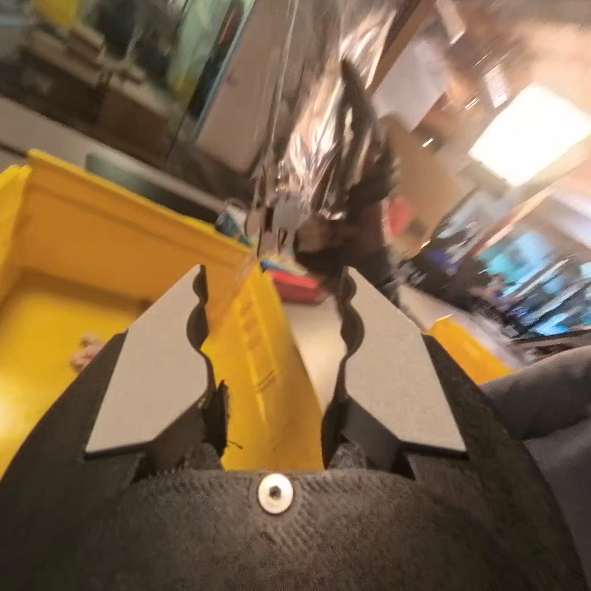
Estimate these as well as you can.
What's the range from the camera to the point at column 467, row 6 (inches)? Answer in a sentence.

The distance from the camera to the point at column 467, row 6 is 130.5 in.

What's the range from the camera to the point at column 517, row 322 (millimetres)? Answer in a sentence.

From the lens, the point at column 517, row 322 is about 4655 mm away.

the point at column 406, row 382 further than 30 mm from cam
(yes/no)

yes

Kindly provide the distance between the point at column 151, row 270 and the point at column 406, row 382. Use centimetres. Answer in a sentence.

The direct distance between the point at column 151, row 270 and the point at column 406, row 382 works out to 28.0 cm.

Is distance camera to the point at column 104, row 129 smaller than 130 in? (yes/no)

yes

